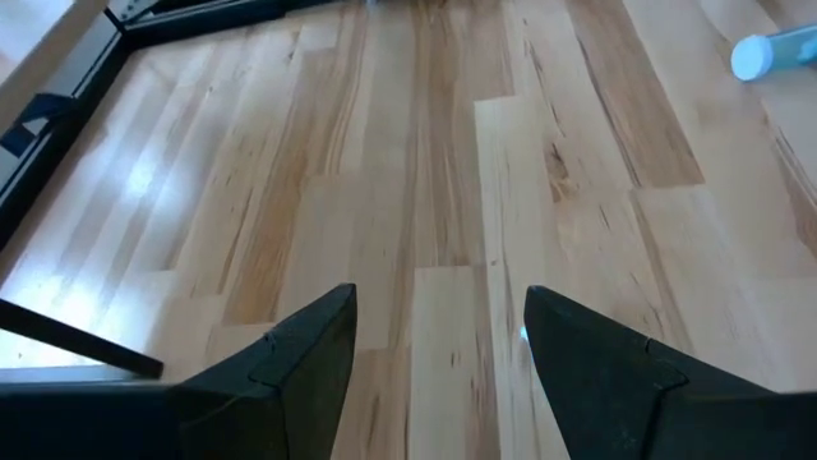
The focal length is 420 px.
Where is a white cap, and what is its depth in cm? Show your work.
Pixel: (753, 53)
Endpoints: (752, 36), (752, 79)
Apparent size = 79 − 36 = 43 px
True size ≈ 2.7 cm
Depth = focal length × true size ÷ apparent size = 420 × 2.7 ÷ 43 = 26.4 cm
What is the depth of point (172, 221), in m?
0.322
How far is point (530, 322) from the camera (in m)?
0.103
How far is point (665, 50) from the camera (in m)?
0.307
